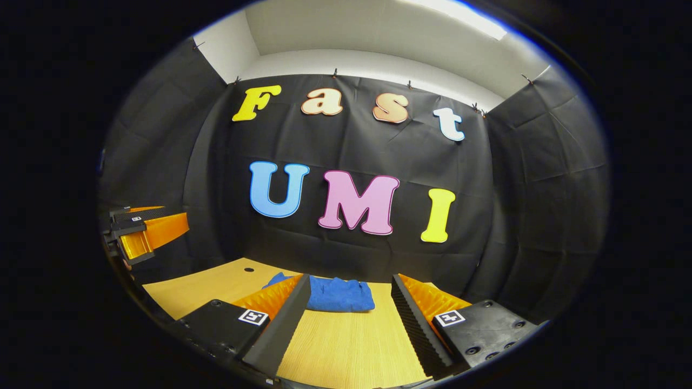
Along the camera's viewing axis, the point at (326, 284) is 706 millimeters out.
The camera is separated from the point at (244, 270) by 668 millimeters.
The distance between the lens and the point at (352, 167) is 774 millimeters.
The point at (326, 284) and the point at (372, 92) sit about 1136 millimeters from each other.
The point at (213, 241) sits 767 millimeters from the camera.
